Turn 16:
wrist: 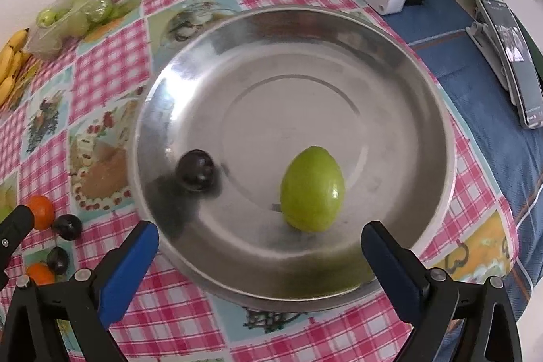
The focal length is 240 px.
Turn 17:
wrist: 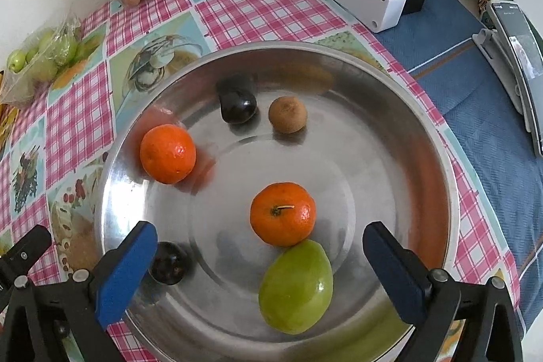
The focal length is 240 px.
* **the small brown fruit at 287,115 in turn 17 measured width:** 25 mm.
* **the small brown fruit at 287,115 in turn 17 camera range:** 156 mm.
